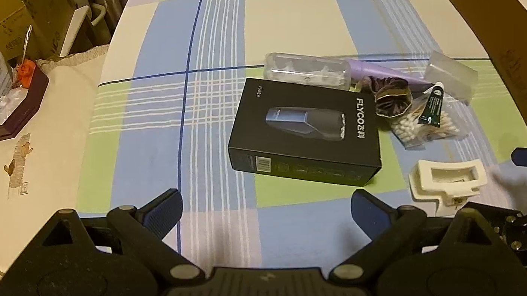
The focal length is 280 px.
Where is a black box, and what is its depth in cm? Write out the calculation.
Pixel: (302, 132)
Edges: (234, 122), (378, 142)
Size in the image = sqrt((378 - 234)^2 + (142 - 122)^2) = 145 px
Physical size: about 12.7 cm
Depth = focal length * physical size / size in the image = 280 * 12.7 / 145 = 24.5 cm
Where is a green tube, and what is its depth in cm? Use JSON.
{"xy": [431, 113], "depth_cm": 26.2}
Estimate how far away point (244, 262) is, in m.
0.217
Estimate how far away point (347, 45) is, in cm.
35.7
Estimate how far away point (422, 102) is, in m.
0.279
